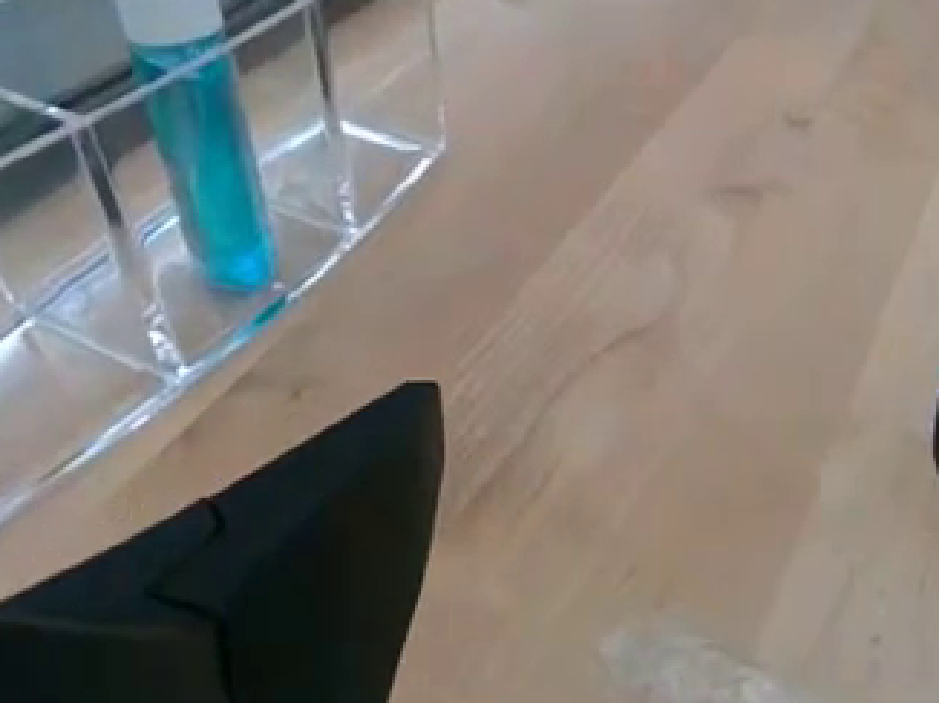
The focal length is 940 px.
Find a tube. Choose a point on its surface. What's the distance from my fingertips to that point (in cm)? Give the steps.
Where the fingertips would meet: at (684, 412), depth: about 11.0 cm
Tube: at (194, 102), depth: about 22.4 cm
Forward = object depth - fingertip depth = 22.4 - 11.0 = 11.4 cm
Right of the fingertips: about -10.7 cm
Down from the fingertips: about -5.4 cm
Straight-line distance = sqrt(forward^2 + right^2 + down^2) = sqrt(11.4^2 + (-10.7)^2 + (-5.4)^2) = 16.5 cm
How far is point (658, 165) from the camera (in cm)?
31.3
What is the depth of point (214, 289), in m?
0.259
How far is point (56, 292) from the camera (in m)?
0.260
